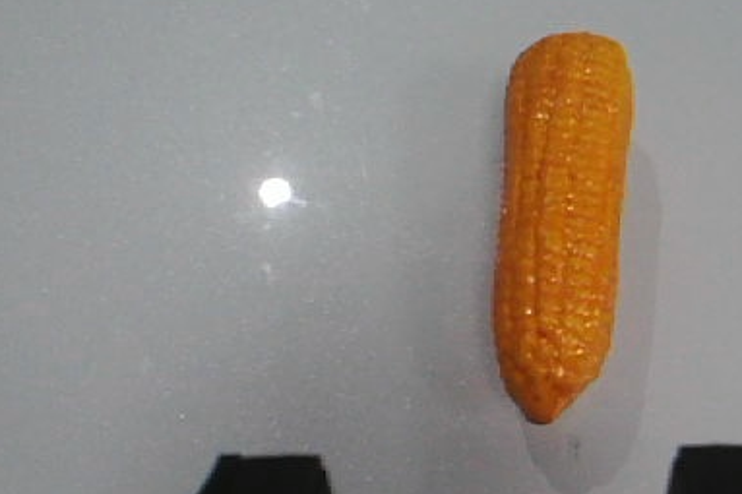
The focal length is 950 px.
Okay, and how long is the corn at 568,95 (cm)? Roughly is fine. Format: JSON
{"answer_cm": 13}

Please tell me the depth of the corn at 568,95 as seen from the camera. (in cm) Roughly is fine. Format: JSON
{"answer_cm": 31}

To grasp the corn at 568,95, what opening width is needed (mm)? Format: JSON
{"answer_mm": 37}

